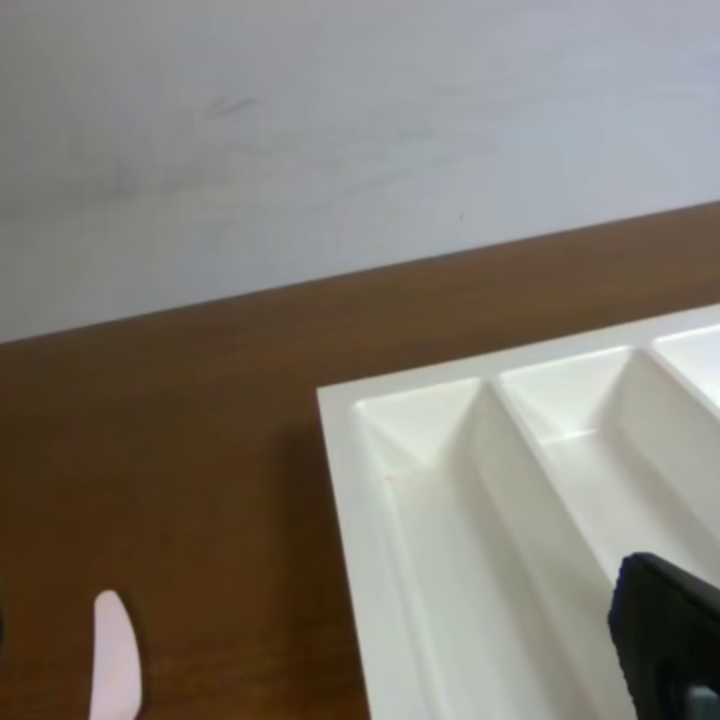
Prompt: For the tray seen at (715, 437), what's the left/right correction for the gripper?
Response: Right by 17.8 centimetres

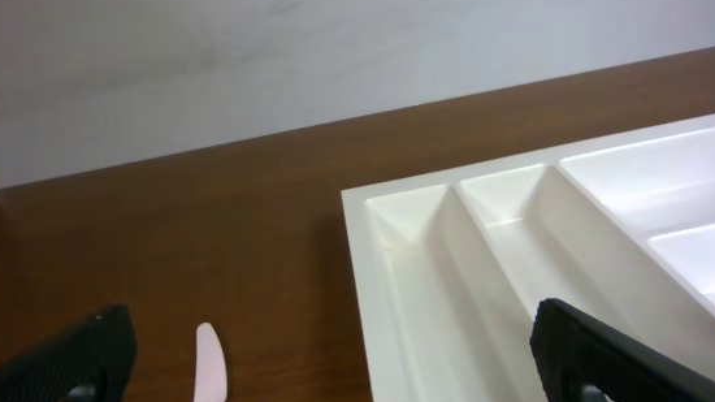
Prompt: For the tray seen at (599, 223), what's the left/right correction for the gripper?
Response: Right by 17.8 centimetres

